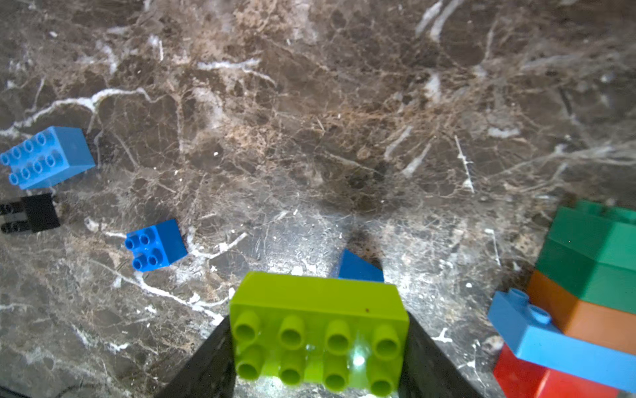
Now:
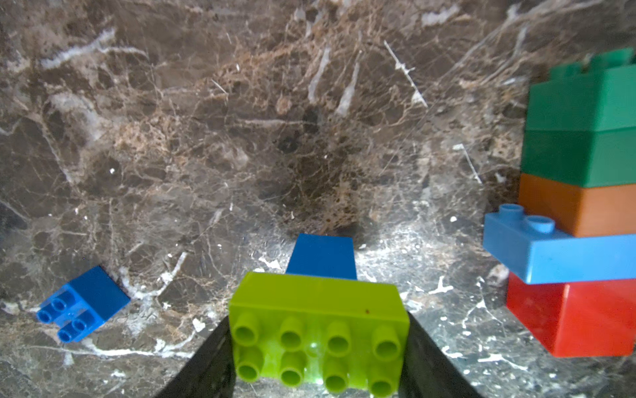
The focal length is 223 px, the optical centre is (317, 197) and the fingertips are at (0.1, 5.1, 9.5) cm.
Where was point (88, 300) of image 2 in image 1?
[164, 244]
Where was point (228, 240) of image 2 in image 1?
[283, 236]
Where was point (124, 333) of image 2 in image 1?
[170, 278]
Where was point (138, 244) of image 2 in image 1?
[212, 214]
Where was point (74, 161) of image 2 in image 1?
[190, 136]
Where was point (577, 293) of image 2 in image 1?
[555, 380]
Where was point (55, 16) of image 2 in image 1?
[221, 37]
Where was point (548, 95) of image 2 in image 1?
[570, 219]
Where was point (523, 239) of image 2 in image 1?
[522, 321]
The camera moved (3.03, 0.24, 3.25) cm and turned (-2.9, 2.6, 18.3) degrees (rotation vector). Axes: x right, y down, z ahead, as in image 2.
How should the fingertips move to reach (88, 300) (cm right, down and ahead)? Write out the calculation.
In image 1: (164, 244)
Lens distortion: small
Corrected for the turn = (164, 244) rotated by (2.9, -2.6, -18.3) degrees = (173, 282)
Disparity in x = 173 - 88 = 85 px
Pixels from centre = 173 - 317 = -144 px
Depth = (focal length × move right - pixels from centre × move ahead) / disparity = (223 × 3.03 - (-144) × 3.25) / 85 = (675.69 - (-468)) / 85 = 1143.69 / 85 = 13.5 cm
Right of the camera ≈ -13.9 cm
Down from the camera ≈ 5.8 cm
Offset = (right, down, depth) - fingertips = (-13.9, 5.8, 13.5) - (0.1, 5.1, 9.5) = (-14.0, 0.7, 4.0) cm
Between the fingers? no
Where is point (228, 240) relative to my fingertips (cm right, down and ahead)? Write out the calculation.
In image 1: (283, 236)
Lens distortion: small
Corrected for the turn = (283, 236) rotated by (2.9, -2.6, -18.3) degrees = (285, 235)
Disparity in x = 285 - 228 = 57 px
Pixels from centre = 285 - 317 = -32 px
Depth = (focal length × move right - pixels from centre × move ahead) / disparity = (223 × 3.03 - (-32) × 3.25) / 57 = (675.69 - (-104)) / 57 = 779.69 / 57 = 13.7 cm
Right of the camera ≈ -5.4 cm
Down from the camera ≈ 2.5 cm
Offset = (right, down, depth) - fingertips = (-5.4, 2.5, 13.7) - (0.1, 5.1, 9.5) = (-5.5, -2.6, 4.2) cm
Between the fingers? no
